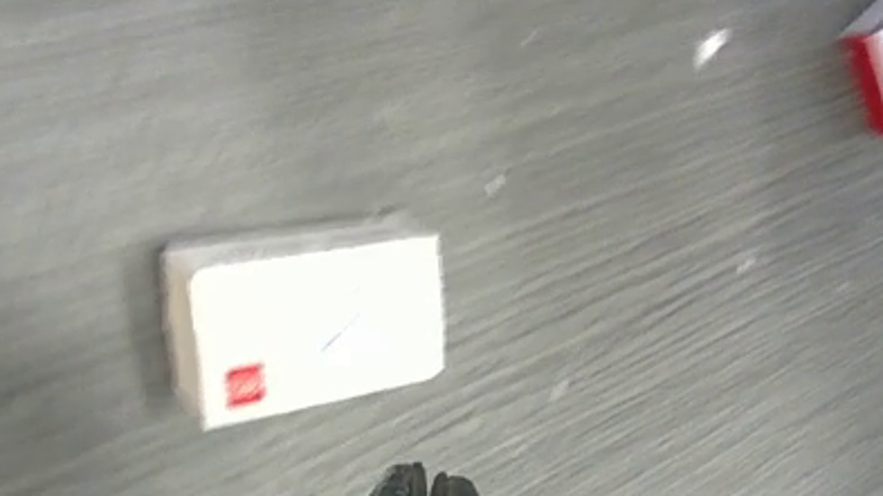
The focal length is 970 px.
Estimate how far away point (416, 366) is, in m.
0.209
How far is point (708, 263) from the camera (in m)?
0.278
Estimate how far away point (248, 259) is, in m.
0.186
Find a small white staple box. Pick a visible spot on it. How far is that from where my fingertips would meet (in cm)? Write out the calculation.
Where the fingertips would meet: at (423, 489), depth ≈ 14.9 cm
Small white staple box: at (304, 310), depth ≈ 19.1 cm
Ahead = object depth − fingertip depth = 19.1 − 14.9 = 4.2 cm
Right of the fingertips ≈ -2.4 cm
Down from the fingertips ≈ -3.0 cm
Total distance = √(ahead² + right² + down²) = √(4.2² + (-2.4)² + (-3.0)²) = 5.7 cm
